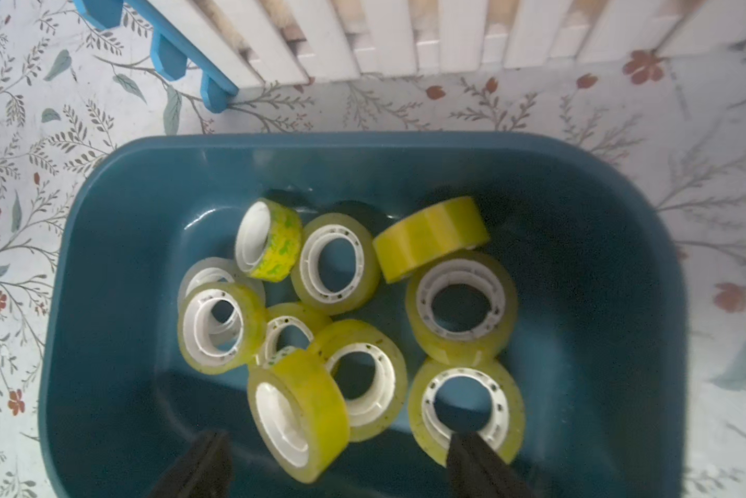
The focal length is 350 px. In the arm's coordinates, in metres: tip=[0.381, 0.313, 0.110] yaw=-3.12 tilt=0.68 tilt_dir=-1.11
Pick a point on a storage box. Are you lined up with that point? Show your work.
Storage box: pixel (101, 325)
Going straight down, the gripper lands at: (389, 393)
Error right in the picture ≈ -0.147 m
Error up in the picture ≈ 0.027 m
Picture right, in the arm's axes = (cos(yaw), sin(yaw)) = (cos(-3.12), sin(-3.12)) = (-1.000, -0.022)
Picture up, in the arm's axes = (-sin(yaw), cos(yaw)) = (0.022, -1.000)
Move = error right × picture right + error up × picture up = -0.147 × (-1.000, -0.022) + 0.027 × (0.022, -1.000) = (0.148, -0.024) m
Target = tip + move = (0.381, 0.313) + (0.148, -0.024) = (0.529, 0.289) m
Distance to move = √(0.148² + (-0.024)²) = 0.150 m
Lined up (within 0.02 m)? 0.150 ≥ 0.02, so no
